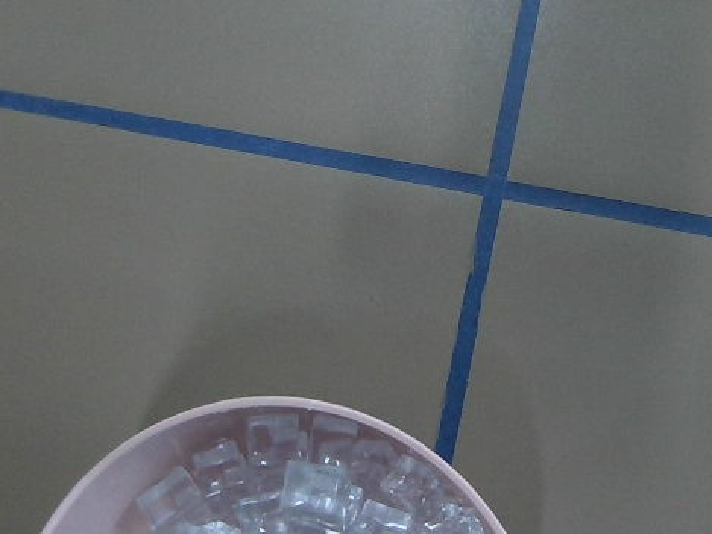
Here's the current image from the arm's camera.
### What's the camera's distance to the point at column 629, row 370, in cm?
34.3 cm

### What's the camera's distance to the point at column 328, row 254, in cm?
36.7 cm

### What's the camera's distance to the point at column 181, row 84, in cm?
38.4 cm

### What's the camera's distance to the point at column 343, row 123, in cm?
37.1 cm

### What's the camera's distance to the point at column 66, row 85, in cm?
39.3 cm

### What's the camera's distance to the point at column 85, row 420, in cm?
37.7 cm

